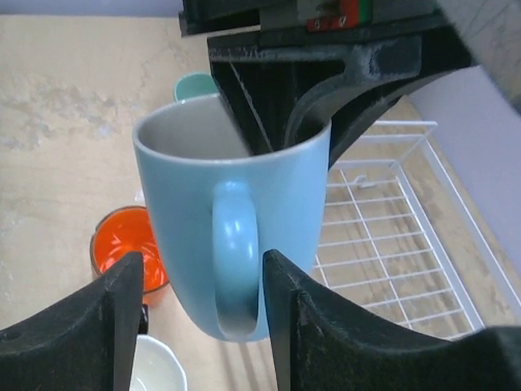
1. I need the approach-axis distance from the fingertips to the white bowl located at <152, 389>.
29 mm ahead.
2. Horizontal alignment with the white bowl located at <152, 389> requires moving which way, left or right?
Left, I think.
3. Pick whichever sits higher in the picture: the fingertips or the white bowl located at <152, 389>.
The fingertips are higher in the picture.
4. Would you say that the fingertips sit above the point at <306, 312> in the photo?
Yes.
